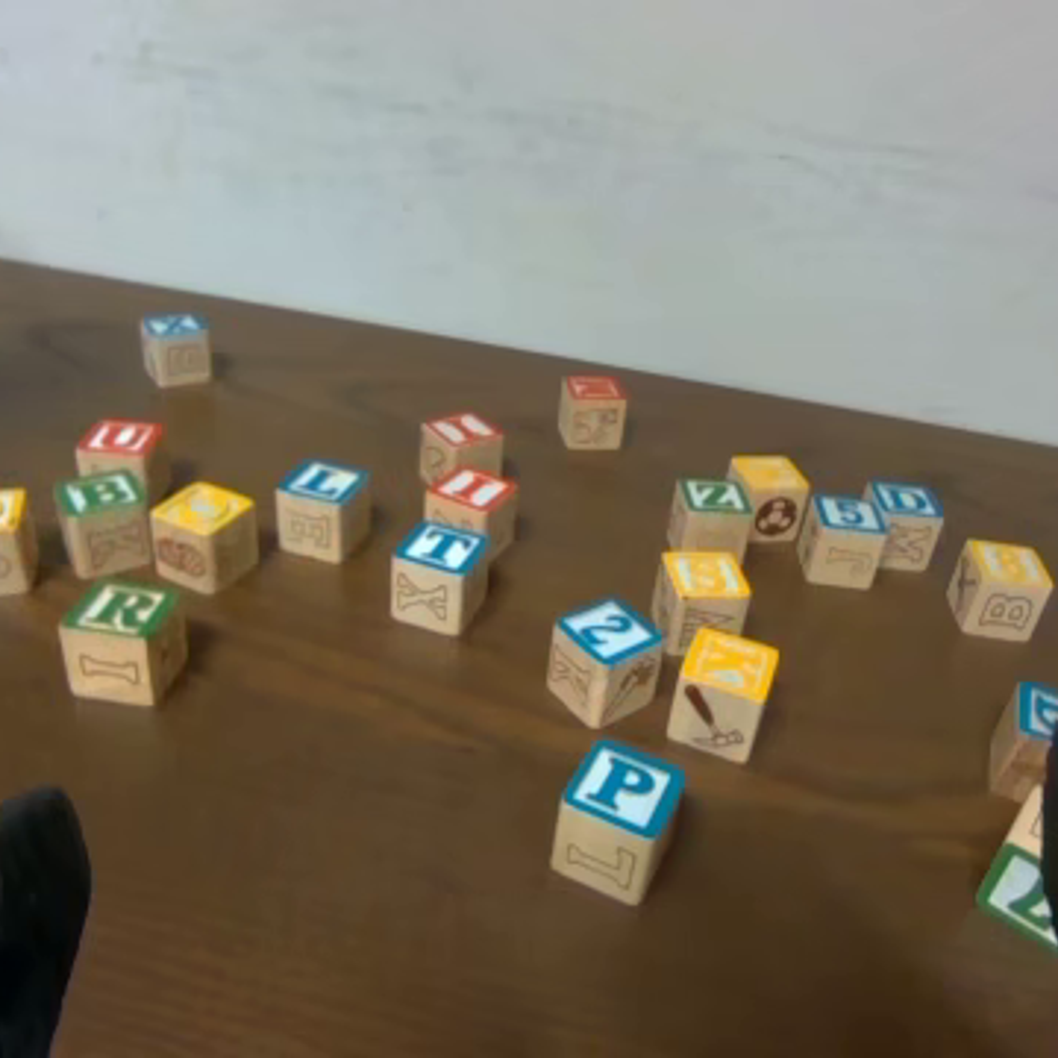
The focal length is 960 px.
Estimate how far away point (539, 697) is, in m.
0.353
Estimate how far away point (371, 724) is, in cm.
33.2
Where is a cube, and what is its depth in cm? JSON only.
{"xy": [621, 794], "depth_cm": 27.6}
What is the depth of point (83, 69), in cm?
59.9
